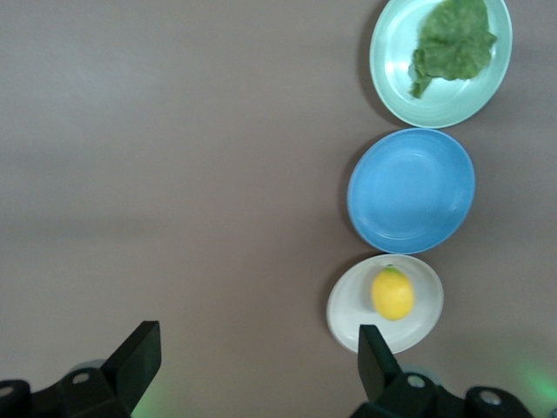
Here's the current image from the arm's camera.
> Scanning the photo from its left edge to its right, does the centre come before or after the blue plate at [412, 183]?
Before
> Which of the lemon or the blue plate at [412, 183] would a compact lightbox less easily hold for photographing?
The blue plate
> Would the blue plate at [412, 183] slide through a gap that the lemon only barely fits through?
No
